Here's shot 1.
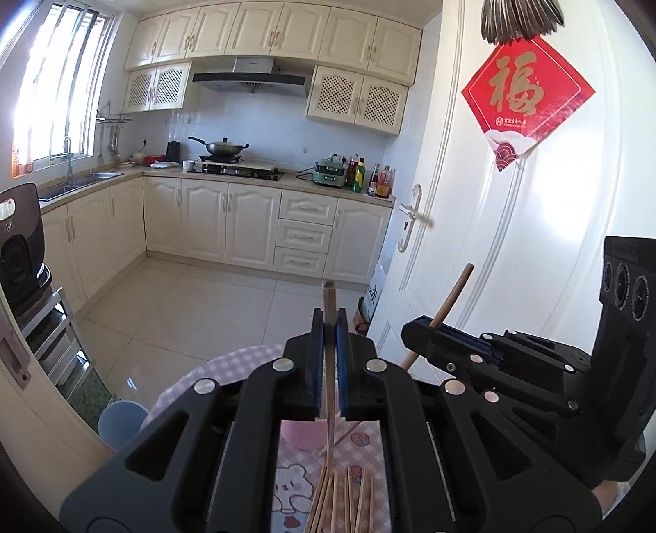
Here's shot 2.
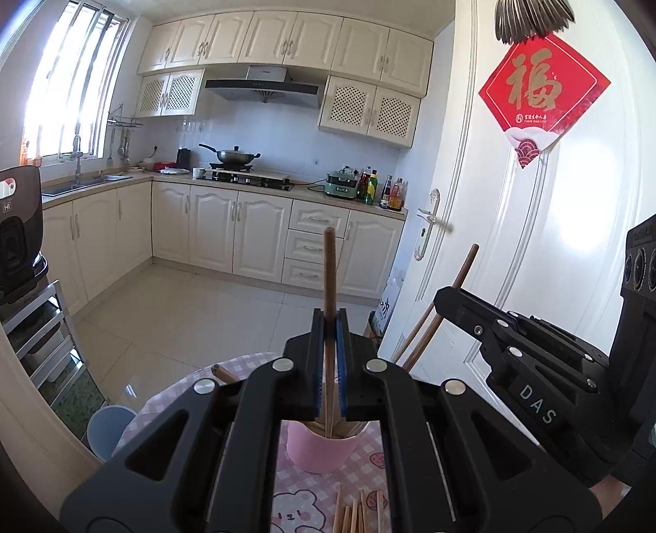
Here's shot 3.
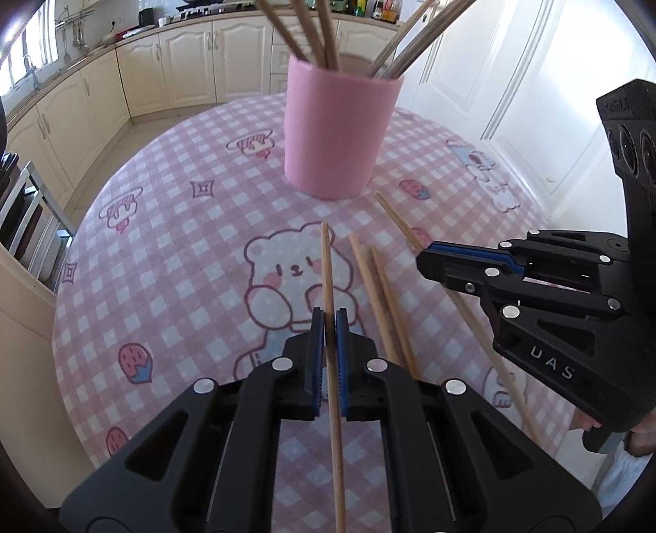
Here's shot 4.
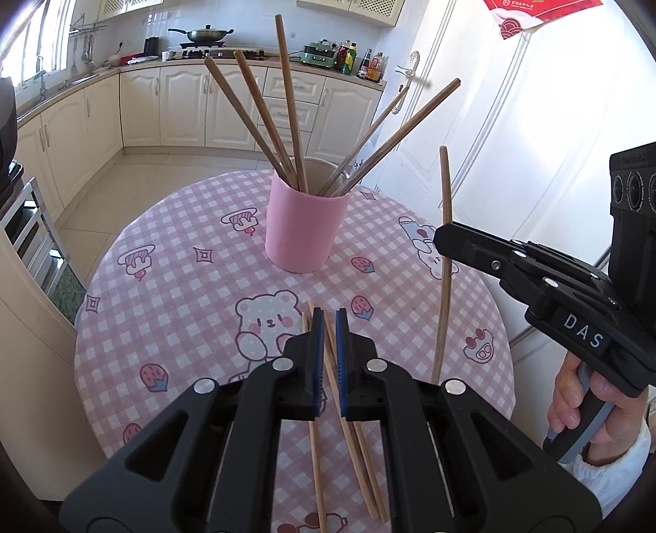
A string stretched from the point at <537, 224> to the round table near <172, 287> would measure 1.9 feet.
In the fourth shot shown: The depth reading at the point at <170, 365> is 0.6 feet.
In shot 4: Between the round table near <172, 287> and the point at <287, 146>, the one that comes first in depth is the round table near <172, 287>.
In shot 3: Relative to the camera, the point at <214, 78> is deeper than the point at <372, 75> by 3.8 feet.
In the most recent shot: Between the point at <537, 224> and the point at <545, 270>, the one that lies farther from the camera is the point at <537, 224>.
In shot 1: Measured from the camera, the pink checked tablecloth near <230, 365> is 1.3 feet away.
